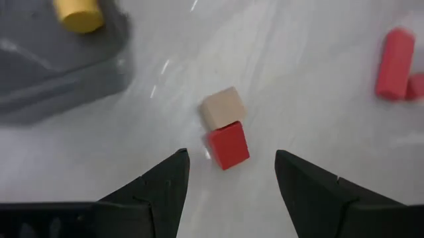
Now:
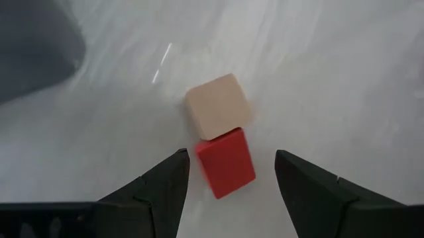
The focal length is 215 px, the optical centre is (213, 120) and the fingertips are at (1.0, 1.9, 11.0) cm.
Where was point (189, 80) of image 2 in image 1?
[203, 91]
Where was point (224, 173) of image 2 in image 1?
[228, 151]
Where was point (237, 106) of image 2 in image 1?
[236, 107]
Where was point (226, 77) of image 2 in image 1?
[229, 89]
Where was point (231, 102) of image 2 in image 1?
[233, 105]
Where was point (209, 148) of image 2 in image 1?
[217, 135]
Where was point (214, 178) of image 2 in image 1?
[222, 155]
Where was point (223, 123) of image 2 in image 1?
[227, 118]
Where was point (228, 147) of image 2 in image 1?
[230, 134]
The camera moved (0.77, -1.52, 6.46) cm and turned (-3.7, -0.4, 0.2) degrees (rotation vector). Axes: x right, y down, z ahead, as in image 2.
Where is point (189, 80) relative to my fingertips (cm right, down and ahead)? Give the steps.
In image 1: (203, 91)
Lens distortion: small
With the camera's turn undone = (203, 91) rotated by (3.7, 0.4, -0.2) degrees = (204, 77)
Shift in x = 204 - 189 = 15 px
Pixels from centre = 204 - 213 = -9 px
Depth = (focal length * move right - pixels from centre * move ahead) / shift = (215 * 0.77 - (-9) * 6.46) / 15 = (165.55 - (-58.14)) / 15 = 223.69 / 15 = 14.9 cm
Right of the camera = (x - centre x) * depth / focal length = (189 - 213) * 14.9 / 215 = -1.7 cm
Down from the camera = (y - centre y) * depth / focal length = (80 - 120) * 14.9 / 215 = -2.8 cm
From the fingertips = (right, down, depth) - fingertips = (-1.7, -2.8, 14.9) - (1.0, 1.9, 11.0) = (-2.7, -4.7, 3.9) cm
Between the fingers? no
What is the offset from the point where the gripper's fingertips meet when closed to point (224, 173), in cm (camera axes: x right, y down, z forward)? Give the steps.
In image 1: (228, 151)
Lens distortion: small
With the camera's turn undone = (228, 151) rotated by (3.7, 0.4, -0.2) degrees = (229, 137)
Shift in y = 137 - 173 = -36 px
Pixels from centre = 137 - 120 = 17 px
Depth = (focal length * move down - pixels from centre * move ahead) / shift = (215 * (-1.52) - 17 * 6.46) / (-36) = (-326.8 - 109.82) / (-36) = -436.62 / (-36) = 12.1 cm
Right of the camera = (x - centre x) * depth / focal length = (224 - 213) * 12.1 / 215 = 0.6 cm
Down from the camera = (y - centre y) * depth / focal length = (173 - 120) * 12.1 / 215 = 3.0 cm
From the fingertips = (right, down, depth) - fingertips = (0.6, 3.0, 12.1) - (1.0, 1.9, 11.0) = (-0.4, 1.1, 1.1) cm
Between the fingers? maybe
